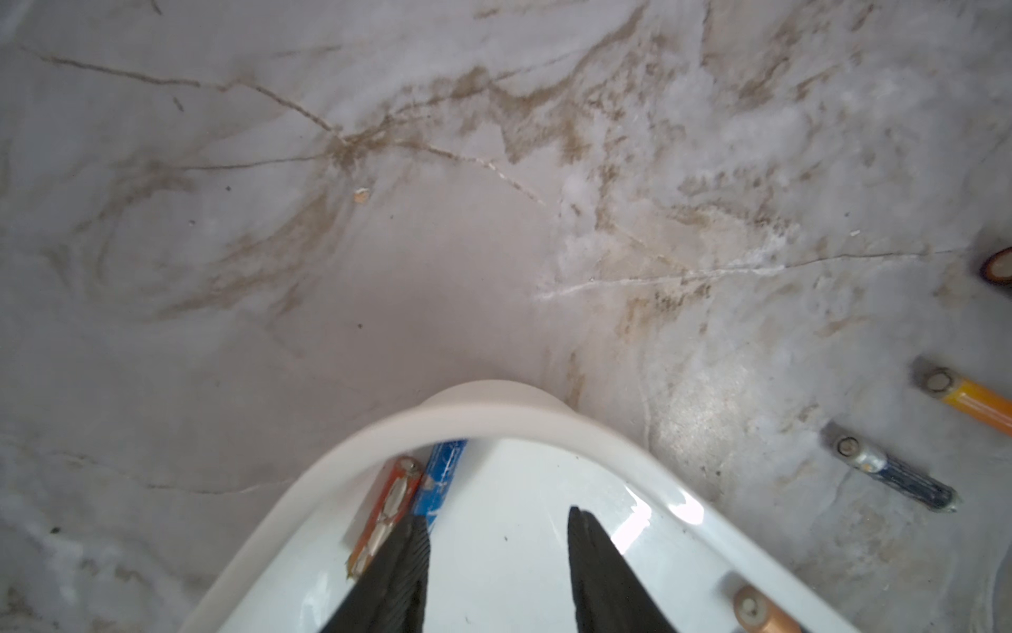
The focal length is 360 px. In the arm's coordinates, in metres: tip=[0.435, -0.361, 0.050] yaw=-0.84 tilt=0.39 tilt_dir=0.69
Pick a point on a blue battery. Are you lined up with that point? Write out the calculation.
Blue battery: at (437, 480)
Going straight down, the gripper lands at: (499, 471)
Error right in the picture ≈ -0.022 m
Error up in the picture ≈ 0.000 m
Picture right, in the arm's axes = (cos(yaw), sin(yaw)) = (cos(-0.84), sin(-0.84)) = (0.667, -0.745)
Picture up, in the arm's axes = (-sin(yaw), cos(yaw)) = (0.745, 0.667)
Move = error right × picture right + error up × picture up = -0.022 × (0.667, -0.745) + 0.000 × (0.745, 0.667) = (-0.015, 0.016) m
Target = tip + move = (0.435, -0.361) + (-0.015, 0.016) = (0.420, -0.345) m
Distance to move = √((-0.015)² + 0.016²) = 0.022 m
Lined up (within 0.02 m)? 0.022 ≥ 0.02, so no
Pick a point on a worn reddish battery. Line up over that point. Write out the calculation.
Worn reddish battery: at (391, 506)
Going straight down, the gripper lands at: (499, 471)
Error right in the picture ≈ -0.040 m
Error up in the picture ≈ -0.011 m
Picture right, in the arm's axes = (cos(yaw), sin(yaw)) = (cos(-0.84), sin(-0.84)) = (0.667, -0.745)
Picture up, in the arm's axes = (-sin(yaw), cos(yaw)) = (0.745, 0.667)
Move = error right × picture right + error up × picture up = -0.040 × (0.667, -0.745) + (-0.011) × (0.745, 0.667) = (-0.035, 0.022) m
Target = tip + move = (0.435, -0.361) + (-0.035, 0.022) = (0.400, -0.339) m
Distance to move = √((-0.035)² + 0.022²) = 0.041 m
Already lined up (within 0.02 m)? 0.041 ≥ 0.02, so no
